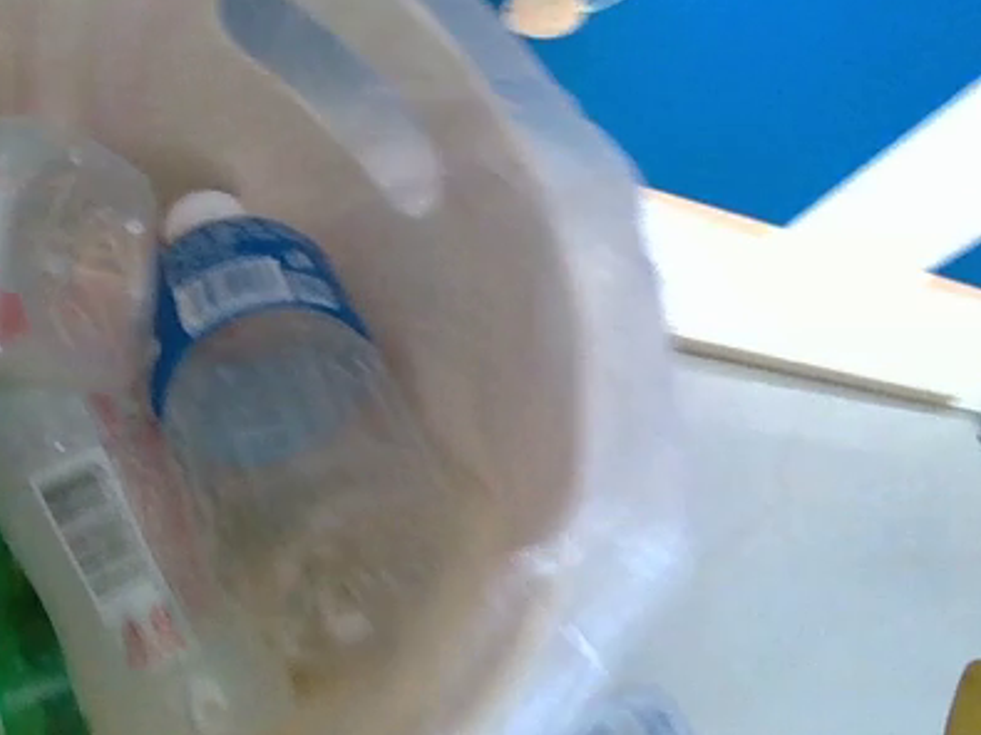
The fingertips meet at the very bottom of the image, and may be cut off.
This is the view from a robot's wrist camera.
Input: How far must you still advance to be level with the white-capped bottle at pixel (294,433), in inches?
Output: 6.2
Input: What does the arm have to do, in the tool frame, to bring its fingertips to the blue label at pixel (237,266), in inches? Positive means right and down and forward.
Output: [-2.4, 1.1, 7.6]
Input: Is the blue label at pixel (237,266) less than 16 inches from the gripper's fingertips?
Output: yes
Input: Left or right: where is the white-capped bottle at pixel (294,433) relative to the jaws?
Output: left
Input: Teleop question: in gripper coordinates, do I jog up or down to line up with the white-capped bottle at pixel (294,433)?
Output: down
